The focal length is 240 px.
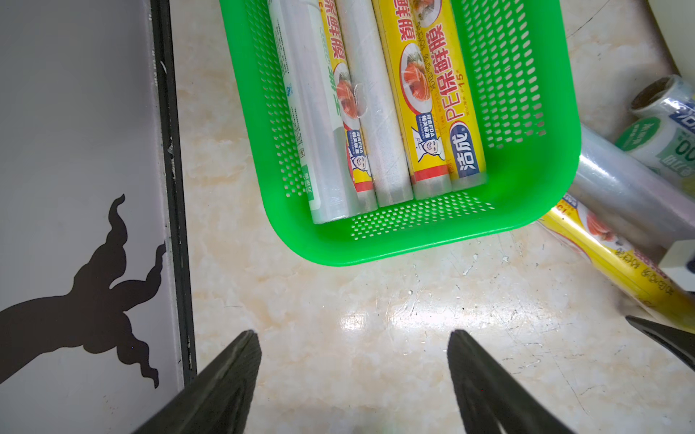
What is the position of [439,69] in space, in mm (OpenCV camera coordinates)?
(91, -132, 248)

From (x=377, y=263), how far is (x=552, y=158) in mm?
197

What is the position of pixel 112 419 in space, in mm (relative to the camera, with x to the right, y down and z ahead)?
(-283, 236, 289)

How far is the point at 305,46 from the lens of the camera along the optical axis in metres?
0.215

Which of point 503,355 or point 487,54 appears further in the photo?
point 503,355

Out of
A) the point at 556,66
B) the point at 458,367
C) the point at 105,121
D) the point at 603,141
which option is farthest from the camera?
the point at 105,121

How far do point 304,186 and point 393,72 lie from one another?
14.4 centimetres

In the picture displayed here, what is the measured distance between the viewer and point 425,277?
0.982ft

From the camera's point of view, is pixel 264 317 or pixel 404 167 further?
pixel 264 317

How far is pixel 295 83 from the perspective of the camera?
8.51 inches

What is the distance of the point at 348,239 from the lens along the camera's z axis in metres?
0.219

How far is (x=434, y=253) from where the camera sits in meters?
0.298

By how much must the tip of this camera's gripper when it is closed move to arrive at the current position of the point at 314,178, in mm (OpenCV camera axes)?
(-33, -76, 125)

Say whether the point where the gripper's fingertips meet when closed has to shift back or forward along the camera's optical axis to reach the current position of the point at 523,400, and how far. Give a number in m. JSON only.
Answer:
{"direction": "back", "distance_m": 0.038}

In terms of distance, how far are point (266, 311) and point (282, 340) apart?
0.040 meters

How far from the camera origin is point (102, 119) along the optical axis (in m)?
0.288

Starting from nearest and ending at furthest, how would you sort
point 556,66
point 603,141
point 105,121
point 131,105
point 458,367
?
point 458,367 < point 556,66 < point 603,141 < point 105,121 < point 131,105

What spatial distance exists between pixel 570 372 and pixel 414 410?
0.194 meters

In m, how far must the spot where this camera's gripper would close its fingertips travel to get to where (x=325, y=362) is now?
0.257

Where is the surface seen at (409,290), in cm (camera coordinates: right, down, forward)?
(7.4, 9.6, 30.1)

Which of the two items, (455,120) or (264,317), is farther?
(264,317)

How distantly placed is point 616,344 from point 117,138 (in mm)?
655

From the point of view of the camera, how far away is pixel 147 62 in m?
0.343

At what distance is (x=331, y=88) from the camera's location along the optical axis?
8.67 inches

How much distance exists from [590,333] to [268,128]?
1.389ft

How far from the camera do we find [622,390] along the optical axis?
0.955ft

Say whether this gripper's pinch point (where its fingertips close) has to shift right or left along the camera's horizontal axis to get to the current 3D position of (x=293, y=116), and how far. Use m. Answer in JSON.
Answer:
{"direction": "left", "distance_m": 0.053}
